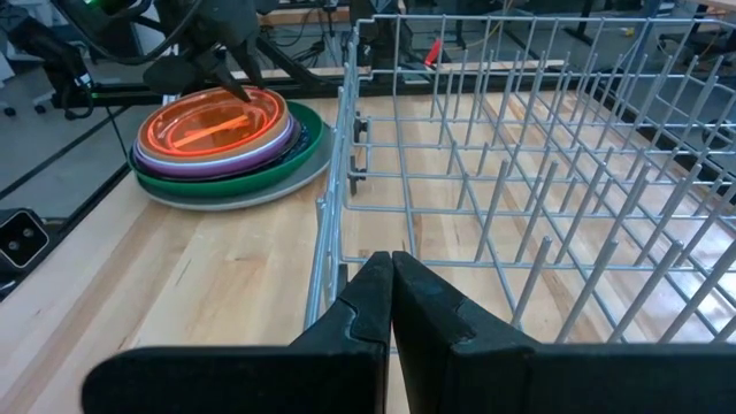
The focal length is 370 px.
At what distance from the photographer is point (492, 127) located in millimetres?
572

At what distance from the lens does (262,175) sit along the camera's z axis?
417 mm

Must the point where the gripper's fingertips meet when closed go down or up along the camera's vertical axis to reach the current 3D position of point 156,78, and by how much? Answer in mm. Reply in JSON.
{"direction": "up", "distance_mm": 155}

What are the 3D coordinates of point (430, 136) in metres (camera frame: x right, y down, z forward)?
(0.095, -0.101, 0.556)

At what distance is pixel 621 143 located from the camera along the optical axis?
20.28 inches

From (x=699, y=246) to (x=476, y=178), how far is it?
21.7cm

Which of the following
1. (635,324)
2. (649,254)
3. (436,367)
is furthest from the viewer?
(649,254)

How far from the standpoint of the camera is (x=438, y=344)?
0.06 m

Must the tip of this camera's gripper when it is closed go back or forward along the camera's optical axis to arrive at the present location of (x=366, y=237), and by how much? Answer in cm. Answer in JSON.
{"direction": "forward", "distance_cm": 27.3}

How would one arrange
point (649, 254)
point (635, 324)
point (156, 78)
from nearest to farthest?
point (635, 324), point (649, 254), point (156, 78)

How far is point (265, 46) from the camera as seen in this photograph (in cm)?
65.9

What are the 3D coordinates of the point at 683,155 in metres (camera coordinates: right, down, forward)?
(0.399, -0.061, 0.466)

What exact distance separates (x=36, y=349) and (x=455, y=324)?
0.37 m

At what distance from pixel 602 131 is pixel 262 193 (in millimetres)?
459

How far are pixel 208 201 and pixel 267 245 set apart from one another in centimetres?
9.2

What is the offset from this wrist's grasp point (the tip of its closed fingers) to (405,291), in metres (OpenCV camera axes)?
(-0.002, 0.001, -0.026)

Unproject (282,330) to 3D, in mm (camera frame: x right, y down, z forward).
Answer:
(-66, 99, 294)

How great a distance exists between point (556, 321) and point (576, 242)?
10.4cm

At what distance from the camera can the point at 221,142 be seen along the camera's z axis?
0.45m

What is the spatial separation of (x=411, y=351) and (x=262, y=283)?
27.7 cm

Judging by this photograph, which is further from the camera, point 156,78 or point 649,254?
point 156,78

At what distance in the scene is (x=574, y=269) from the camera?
33.3 cm

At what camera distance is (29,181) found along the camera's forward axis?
2.17 metres

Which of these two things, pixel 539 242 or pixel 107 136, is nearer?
pixel 539 242

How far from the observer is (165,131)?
45.4cm

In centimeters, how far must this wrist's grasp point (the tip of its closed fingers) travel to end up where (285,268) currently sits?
25.9

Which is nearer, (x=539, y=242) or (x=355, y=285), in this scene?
(x=355, y=285)
